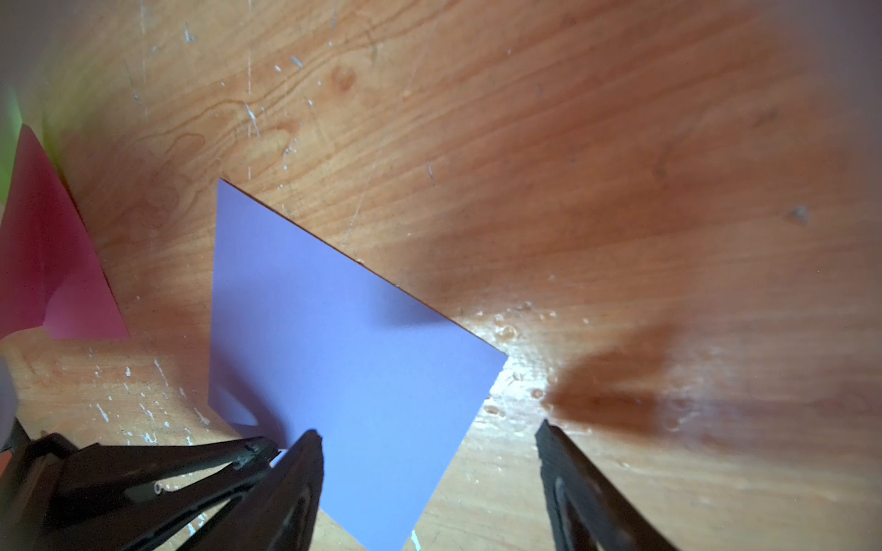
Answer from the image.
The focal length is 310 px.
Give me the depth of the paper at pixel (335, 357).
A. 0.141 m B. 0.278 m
A. 0.141 m
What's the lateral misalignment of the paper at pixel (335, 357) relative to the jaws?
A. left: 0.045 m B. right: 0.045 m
A. left: 0.045 m
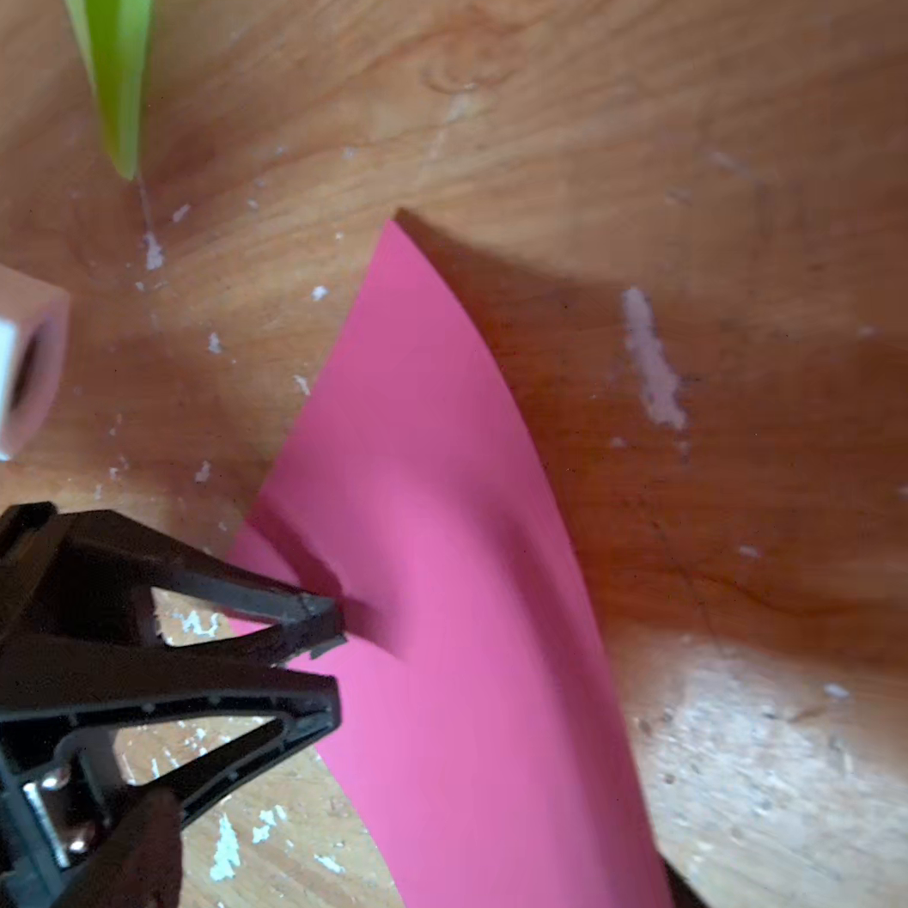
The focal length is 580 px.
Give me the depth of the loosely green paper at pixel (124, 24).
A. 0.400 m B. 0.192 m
B. 0.192 m
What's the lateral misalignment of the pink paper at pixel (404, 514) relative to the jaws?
right: 0.007 m
